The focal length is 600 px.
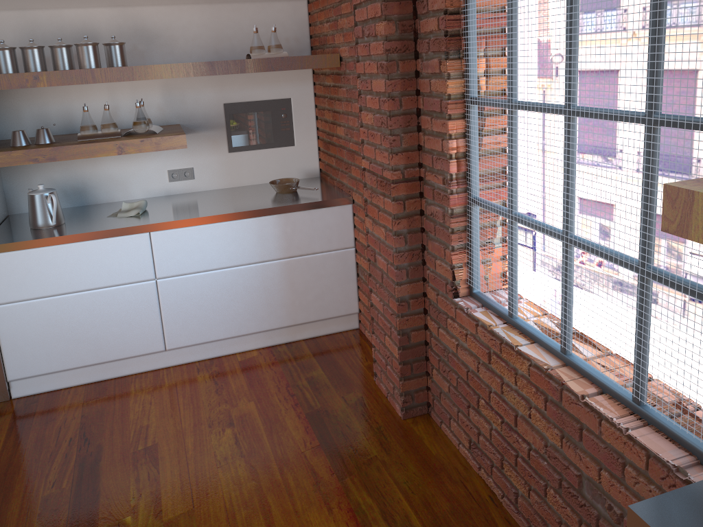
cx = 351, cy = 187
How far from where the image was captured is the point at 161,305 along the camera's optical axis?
3394 mm

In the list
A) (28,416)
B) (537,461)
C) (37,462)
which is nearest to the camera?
(537,461)

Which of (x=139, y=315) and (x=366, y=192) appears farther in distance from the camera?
(x=139, y=315)

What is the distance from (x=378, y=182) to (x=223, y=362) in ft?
5.07

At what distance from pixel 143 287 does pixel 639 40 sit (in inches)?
182

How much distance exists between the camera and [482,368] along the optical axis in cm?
231

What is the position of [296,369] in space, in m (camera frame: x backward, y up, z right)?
(-3.38, -1.02, -0.31)

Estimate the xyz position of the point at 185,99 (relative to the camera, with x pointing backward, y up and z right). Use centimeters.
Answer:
(-391, 57, -108)

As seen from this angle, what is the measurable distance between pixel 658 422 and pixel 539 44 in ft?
17.7

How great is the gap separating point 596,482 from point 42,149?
9.41 feet

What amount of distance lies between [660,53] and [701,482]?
91 cm

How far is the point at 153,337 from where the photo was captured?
3.41m

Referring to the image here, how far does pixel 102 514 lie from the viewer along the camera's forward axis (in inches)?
93.3

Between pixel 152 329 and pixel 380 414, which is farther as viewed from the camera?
pixel 152 329

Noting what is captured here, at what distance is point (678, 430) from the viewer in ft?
5.04

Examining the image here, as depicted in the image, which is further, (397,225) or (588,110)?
(397,225)

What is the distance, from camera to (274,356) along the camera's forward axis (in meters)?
3.54

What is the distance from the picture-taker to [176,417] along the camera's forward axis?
2991 mm

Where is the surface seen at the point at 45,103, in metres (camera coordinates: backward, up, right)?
(-3.66, 0.51, -1.85)

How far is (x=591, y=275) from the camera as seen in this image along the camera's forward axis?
626 centimetres

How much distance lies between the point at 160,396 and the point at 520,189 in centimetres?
494

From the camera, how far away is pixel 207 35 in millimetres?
3882

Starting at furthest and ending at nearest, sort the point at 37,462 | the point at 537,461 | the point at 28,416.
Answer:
1. the point at 28,416
2. the point at 37,462
3. the point at 537,461
